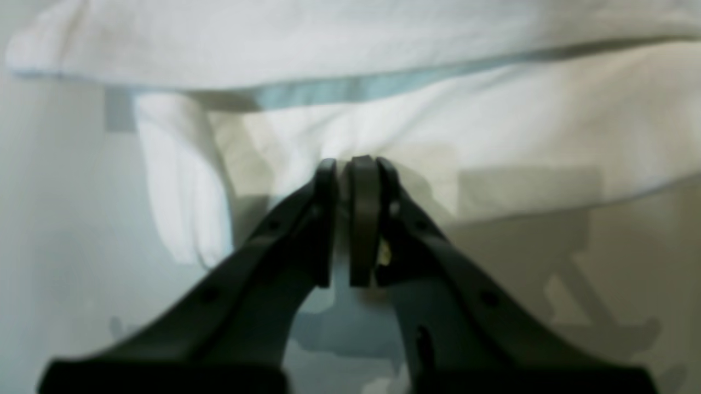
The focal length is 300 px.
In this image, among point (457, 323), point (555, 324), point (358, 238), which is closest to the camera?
point (457, 323)

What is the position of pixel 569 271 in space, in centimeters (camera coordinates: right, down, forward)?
(9.1, 3.0, 12.6)

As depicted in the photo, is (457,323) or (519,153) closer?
(457,323)

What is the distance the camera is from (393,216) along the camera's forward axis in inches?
3.57

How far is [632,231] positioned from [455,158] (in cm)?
8.0

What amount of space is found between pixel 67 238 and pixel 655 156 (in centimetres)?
25.9

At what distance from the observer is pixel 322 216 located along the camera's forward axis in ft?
0.312

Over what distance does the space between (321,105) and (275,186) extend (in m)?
0.038

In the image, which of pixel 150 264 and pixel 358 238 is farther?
pixel 150 264

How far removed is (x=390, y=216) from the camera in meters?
0.093

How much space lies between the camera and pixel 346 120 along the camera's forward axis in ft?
0.390

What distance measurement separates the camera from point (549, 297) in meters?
0.128

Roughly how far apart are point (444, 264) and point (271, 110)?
3.55 inches

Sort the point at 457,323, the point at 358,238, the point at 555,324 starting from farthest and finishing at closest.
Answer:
the point at 555,324 > the point at 358,238 > the point at 457,323

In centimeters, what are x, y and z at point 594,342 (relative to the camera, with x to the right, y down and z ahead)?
(10.5, 6.3, 12.9)

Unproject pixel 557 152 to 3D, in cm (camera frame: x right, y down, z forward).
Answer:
(7.8, -1.9, 11.5)

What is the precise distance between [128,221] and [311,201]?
0.331 feet

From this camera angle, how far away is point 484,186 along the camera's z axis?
0.118m

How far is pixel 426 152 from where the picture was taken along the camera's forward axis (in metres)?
0.120

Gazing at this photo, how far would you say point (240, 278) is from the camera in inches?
2.61

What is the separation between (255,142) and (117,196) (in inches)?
2.85

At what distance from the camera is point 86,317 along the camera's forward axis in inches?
5.82
